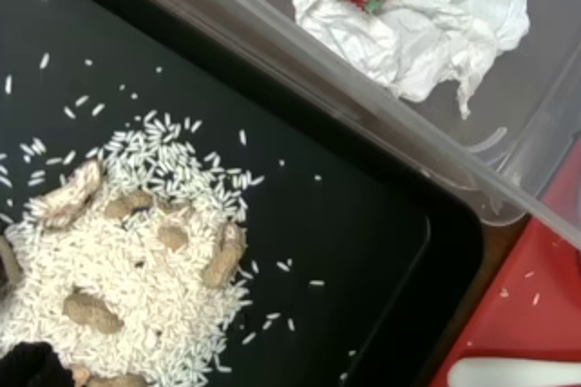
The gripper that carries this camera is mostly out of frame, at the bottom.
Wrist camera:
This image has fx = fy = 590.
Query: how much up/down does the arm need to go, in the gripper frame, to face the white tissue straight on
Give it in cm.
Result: up by 1.1
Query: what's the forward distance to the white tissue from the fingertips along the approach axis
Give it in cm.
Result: 21.4
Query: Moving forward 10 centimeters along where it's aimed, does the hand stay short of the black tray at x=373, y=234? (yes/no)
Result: yes
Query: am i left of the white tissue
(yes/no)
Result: yes
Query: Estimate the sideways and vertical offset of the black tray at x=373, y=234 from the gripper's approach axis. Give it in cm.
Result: right by 1.1, then down by 9.2
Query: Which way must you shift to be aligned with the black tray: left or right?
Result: right
